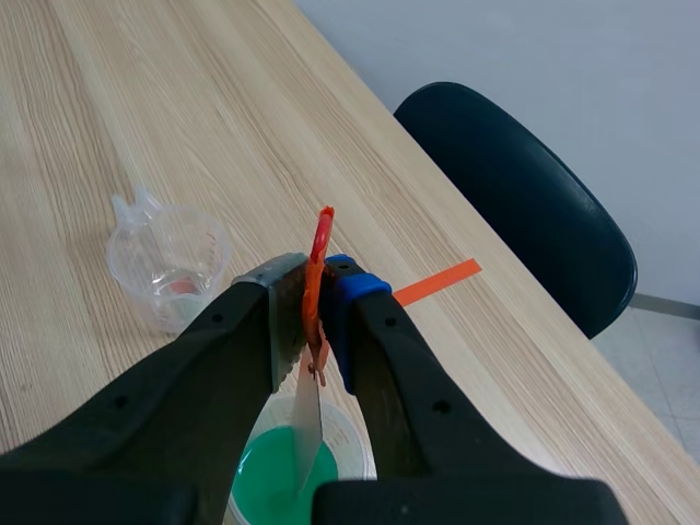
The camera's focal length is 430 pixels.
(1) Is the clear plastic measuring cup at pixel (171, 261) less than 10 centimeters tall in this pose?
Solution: Yes
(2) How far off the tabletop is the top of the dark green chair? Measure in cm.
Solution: 7.1
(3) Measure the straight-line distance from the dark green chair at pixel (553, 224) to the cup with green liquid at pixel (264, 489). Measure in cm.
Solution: 46.8
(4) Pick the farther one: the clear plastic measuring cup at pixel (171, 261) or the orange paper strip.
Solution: orange paper strip
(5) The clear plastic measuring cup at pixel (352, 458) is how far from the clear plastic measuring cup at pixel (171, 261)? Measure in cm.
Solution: 26.4
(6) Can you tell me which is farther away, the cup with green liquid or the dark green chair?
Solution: dark green chair
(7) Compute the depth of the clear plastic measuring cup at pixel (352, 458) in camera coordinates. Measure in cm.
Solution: 30.7
